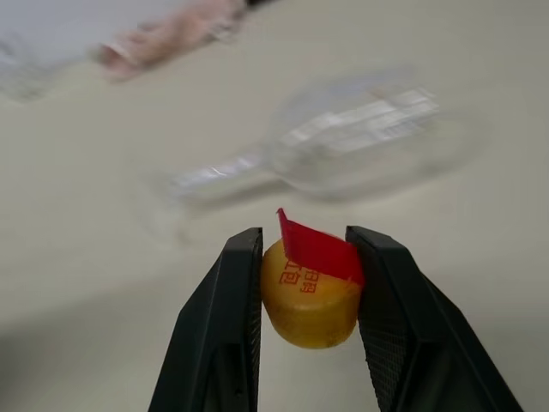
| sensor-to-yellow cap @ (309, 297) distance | 0.075 m |
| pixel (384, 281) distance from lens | 0.069 m |
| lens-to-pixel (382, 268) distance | 0.072 m |
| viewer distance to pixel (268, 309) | 0.081 m |
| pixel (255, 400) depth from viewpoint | 0.067 m |
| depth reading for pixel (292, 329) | 0.077 m |
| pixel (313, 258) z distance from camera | 0.081 m |
